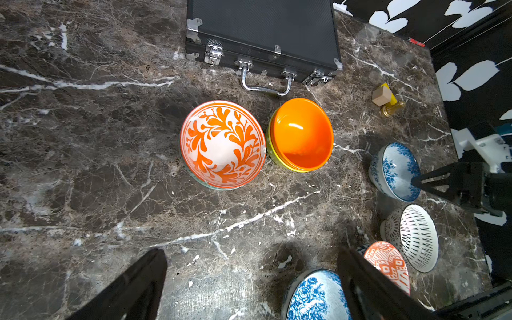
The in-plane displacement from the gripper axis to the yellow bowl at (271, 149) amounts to 3.2 cm right and 3.2 cm down.
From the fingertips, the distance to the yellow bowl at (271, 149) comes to 19.8 cm.
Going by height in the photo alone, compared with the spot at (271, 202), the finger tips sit lower.
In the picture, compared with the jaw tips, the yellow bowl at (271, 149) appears higher.
